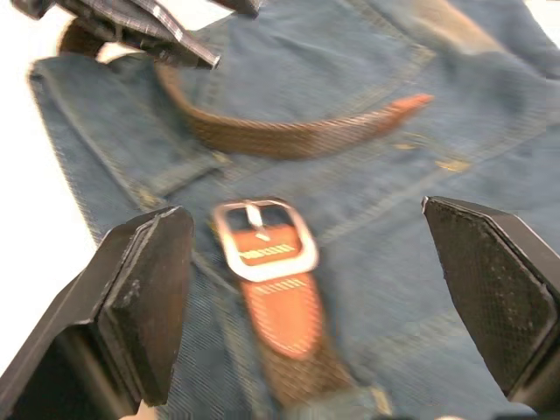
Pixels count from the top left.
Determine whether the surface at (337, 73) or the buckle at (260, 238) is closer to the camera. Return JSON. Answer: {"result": "buckle at (260, 238)"}
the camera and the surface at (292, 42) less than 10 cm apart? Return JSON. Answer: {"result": false}
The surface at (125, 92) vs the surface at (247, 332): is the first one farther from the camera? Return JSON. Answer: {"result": true}
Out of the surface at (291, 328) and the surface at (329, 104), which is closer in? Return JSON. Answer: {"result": "surface at (291, 328)"}
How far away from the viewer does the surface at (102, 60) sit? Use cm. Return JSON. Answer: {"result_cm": 22}
